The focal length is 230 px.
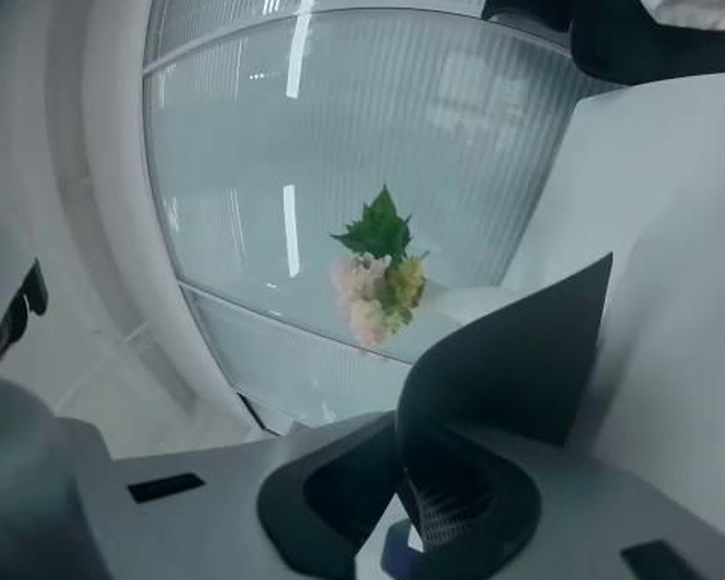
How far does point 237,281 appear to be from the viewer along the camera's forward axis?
1.025m

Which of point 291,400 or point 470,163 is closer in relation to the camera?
point 470,163

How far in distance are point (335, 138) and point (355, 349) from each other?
2.509 ft

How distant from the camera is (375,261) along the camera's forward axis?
12.28 inches

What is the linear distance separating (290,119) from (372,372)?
993 mm

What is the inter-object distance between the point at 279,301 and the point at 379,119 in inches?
30.49

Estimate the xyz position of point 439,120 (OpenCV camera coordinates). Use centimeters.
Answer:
(16.0, -39.4, 44.1)

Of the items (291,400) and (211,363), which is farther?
(211,363)

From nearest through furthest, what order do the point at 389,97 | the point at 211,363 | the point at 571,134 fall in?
the point at 571,134 → the point at 389,97 → the point at 211,363

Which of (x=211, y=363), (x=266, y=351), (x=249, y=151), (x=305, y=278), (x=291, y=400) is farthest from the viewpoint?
(x=211, y=363)

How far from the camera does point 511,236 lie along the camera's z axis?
0.503 m

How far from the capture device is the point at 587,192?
23.1cm

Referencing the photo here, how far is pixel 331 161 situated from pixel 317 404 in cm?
138.4

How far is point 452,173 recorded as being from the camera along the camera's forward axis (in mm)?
492

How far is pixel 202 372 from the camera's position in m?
2.026

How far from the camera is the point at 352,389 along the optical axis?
1.158 m

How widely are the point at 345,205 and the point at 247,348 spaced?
3.656 feet

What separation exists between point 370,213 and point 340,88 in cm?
39.4

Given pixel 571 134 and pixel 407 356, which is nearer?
pixel 571 134

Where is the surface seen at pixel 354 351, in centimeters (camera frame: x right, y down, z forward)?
(-4.0, 26.2, 96.9)

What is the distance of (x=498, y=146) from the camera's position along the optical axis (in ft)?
1.366

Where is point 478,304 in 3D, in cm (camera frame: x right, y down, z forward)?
(19.0, 2.3, 34.5)

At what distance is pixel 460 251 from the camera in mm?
583
